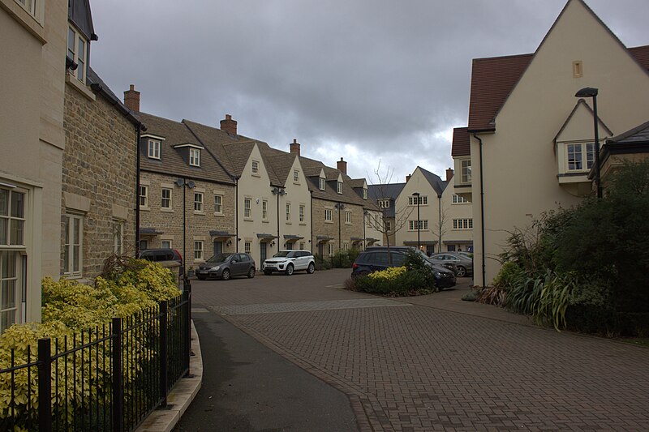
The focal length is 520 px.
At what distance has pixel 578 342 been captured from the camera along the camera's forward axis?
1075cm

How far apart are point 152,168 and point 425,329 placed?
22409mm

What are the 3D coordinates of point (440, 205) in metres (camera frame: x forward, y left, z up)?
(60.34, -13.41, 1.22)

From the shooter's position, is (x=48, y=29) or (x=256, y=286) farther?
(x=256, y=286)

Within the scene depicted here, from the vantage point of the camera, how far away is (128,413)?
5.03 metres

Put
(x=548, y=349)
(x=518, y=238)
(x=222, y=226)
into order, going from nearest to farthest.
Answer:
(x=548, y=349)
(x=518, y=238)
(x=222, y=226)

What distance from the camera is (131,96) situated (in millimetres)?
34406

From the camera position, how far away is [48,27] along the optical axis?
25.8 feet

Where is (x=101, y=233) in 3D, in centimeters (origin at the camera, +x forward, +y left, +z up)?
(1197, 511, -39)

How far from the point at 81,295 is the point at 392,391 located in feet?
15.3

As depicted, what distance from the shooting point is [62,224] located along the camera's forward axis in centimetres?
998

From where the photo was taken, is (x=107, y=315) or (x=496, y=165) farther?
(x=496, y=165)

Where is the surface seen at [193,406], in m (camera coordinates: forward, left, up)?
(6.57, 1.64, -2.39)

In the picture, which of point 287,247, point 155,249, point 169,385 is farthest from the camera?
point 287,247

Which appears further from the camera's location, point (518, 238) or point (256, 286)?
point (256, 286)

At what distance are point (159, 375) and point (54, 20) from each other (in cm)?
580

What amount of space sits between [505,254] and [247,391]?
13.3 metres

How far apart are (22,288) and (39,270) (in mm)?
299

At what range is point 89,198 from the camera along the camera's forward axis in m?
11.0

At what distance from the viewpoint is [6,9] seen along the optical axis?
605 cm

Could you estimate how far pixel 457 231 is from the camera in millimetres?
59875

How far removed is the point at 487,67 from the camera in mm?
24812

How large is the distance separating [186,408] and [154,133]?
29575mm
